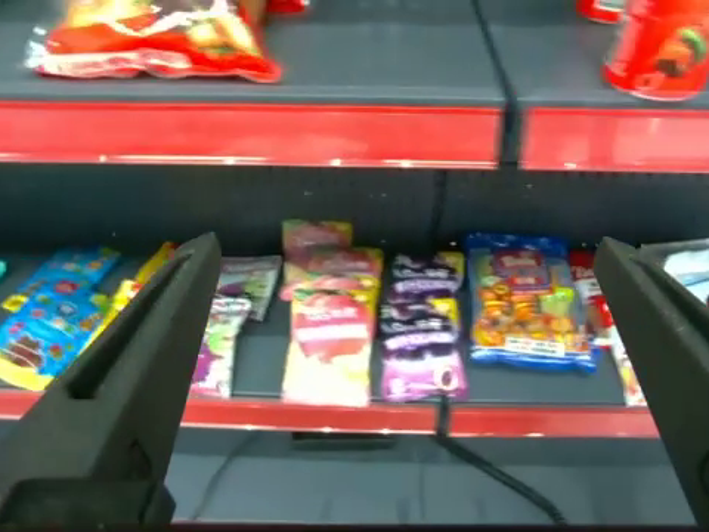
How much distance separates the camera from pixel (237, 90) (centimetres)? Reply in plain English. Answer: Pixel (237, 90) lies at roughly 33.4 centimetres from the camera.
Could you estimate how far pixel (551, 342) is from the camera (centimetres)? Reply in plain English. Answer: From where the picture was taken, pixel (551, 342) is about 63.7 centimetres away.
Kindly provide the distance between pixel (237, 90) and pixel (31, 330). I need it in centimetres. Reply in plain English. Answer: Pixel (237, 90) and pixel (31, 330) sit about 56.5 centimetres from each other.
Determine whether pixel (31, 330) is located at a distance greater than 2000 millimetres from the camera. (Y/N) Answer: N
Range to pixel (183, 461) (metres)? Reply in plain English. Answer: In camera coordinates, pixel (183, 461) has a depth of 0.956 metres.
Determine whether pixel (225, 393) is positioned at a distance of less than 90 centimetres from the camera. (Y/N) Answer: Y
